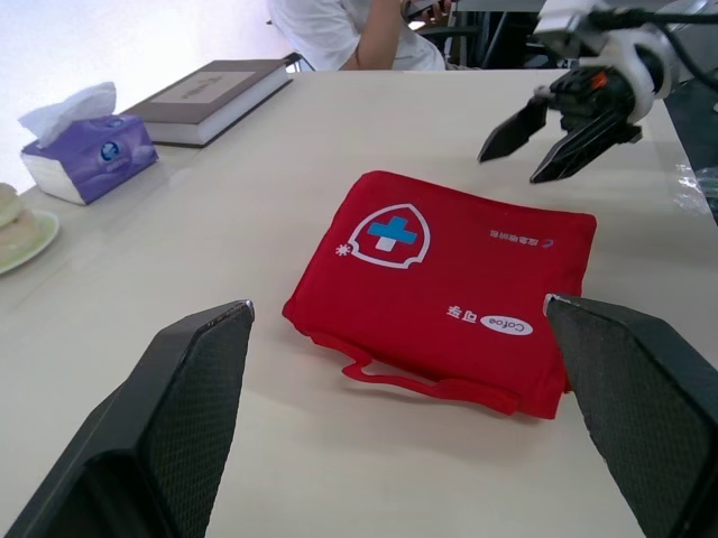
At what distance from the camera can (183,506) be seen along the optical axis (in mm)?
66

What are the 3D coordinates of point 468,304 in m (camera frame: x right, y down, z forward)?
(0.064, 0.020, 0.267)

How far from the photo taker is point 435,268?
0.941 ft

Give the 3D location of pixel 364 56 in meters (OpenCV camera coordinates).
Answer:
(0.003, -0.466, 0.953)

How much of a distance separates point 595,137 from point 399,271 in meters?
0.171

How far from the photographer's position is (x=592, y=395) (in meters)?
0.085

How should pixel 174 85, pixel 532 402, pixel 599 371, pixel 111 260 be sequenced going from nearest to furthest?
pixel 599 371 → pixel 532 402 → pixel 111 260 → pixel 174 85

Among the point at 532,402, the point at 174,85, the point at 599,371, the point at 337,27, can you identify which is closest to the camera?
the point at 599,371

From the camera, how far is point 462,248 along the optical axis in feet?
0.971

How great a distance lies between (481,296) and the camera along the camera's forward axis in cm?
27.0

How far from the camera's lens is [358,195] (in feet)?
1.088

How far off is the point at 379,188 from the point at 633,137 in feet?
0.630

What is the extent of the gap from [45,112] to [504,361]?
560 millimetres

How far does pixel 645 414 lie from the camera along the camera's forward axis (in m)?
0.069

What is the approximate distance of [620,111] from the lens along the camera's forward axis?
311mm

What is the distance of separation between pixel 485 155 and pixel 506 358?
0.707 ft

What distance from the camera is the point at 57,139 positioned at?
50.3 centimetres

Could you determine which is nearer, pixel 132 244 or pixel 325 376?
pixel 325 376

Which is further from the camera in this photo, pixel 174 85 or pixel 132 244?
pixel 174 85

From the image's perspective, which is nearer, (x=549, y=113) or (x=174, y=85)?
(x=549, y=113)

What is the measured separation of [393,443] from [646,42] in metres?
0.319

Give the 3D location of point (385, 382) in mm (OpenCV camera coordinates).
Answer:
(14, 69, 273)

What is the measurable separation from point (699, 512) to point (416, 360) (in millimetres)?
199
